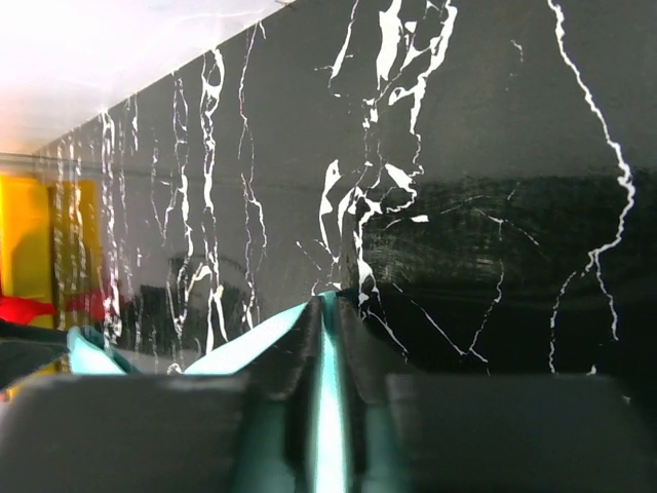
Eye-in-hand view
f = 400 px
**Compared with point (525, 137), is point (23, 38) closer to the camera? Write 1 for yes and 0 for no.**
0

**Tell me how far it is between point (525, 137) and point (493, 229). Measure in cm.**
2.6 centimetres.

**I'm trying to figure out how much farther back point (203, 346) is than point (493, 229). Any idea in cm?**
13.7 centimetres.

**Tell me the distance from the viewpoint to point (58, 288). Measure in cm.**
61.0 centimetres.

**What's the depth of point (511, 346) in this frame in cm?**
10.9 centimetres.

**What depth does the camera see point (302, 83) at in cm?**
16.9 centimetres.

